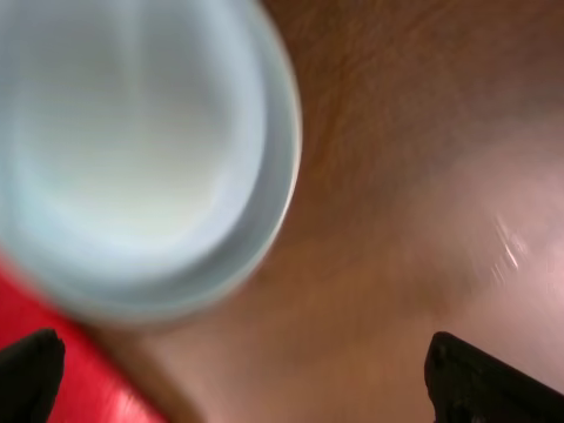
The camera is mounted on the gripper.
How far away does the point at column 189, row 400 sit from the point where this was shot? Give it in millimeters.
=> 256 millimeters
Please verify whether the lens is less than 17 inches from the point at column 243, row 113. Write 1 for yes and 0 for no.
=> 1
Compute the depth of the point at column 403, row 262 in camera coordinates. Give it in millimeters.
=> 199 millimeters
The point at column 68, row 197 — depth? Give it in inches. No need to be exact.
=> 8 inches
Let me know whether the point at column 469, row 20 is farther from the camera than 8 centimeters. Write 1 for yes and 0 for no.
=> 1
